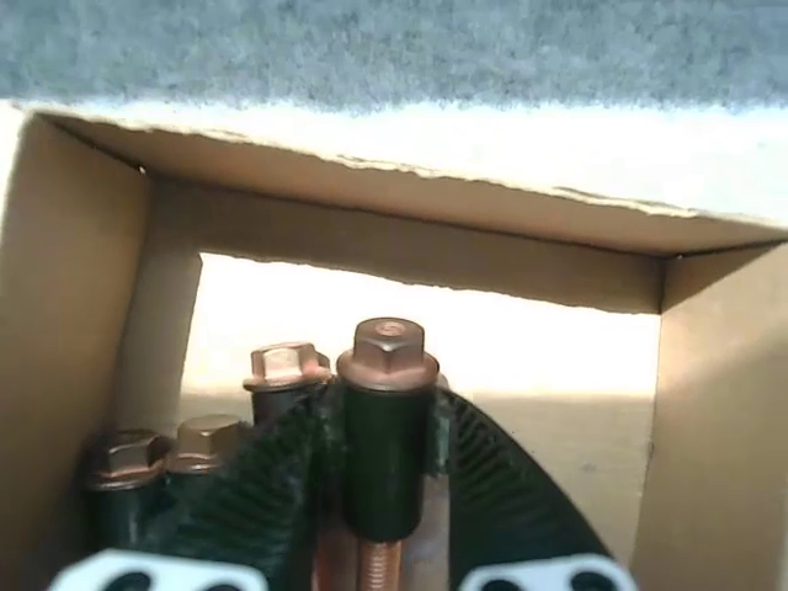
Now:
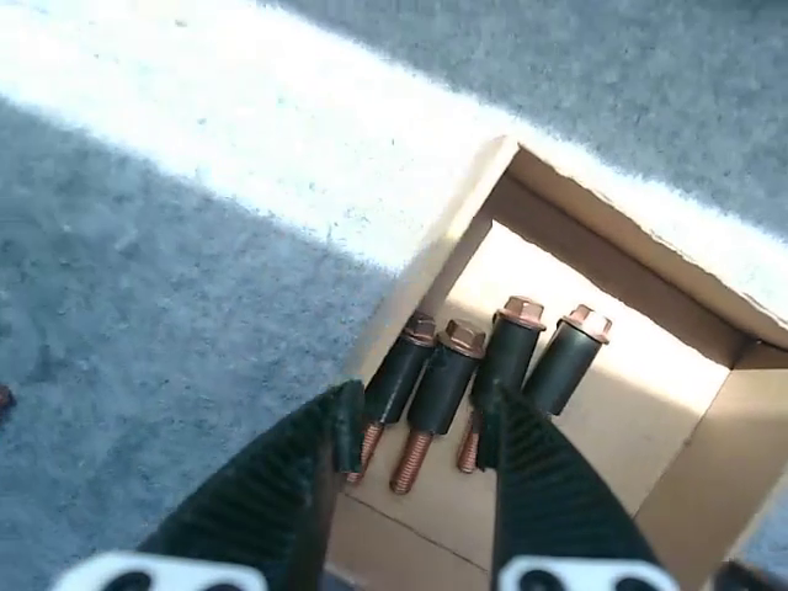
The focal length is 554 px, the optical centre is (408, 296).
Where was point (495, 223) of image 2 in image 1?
[205, 256]
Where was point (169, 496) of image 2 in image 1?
out of view
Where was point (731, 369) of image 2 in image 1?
[660, 314]
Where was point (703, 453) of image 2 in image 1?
[676, 460]
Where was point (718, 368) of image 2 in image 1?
[641, 320]
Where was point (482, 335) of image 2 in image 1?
[231, 427]
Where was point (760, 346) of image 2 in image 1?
[682, 262]
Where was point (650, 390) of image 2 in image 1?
[556, 396]
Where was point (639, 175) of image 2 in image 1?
[387, 105]
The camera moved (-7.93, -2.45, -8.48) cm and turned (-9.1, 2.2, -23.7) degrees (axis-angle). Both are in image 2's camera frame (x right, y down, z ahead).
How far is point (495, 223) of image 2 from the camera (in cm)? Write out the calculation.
Same point in image 1: (205, 256)
Lens distortion: small
Without the rotation = (205, 256) rotated by (9.1, -2.2, 23.7) degrees = (227, 79)
Disparity in x = 227 − 495 = -268 px
Pixels from centre = 227 − 408 = -181 px
Depth = (focal length × move right − pixels from centre × move ahead) / disparity = (554 × (-7.93) − (-181) × (-8.48)) / (-268) = (-4393.22 − 1534.88) / (-268) = -5928.1 / (-268) = 22.1 cm
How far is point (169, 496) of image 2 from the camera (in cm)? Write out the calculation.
Same point in image 1: out of view, so can't triangulate
Depth by eye ≈ 23.1 cm
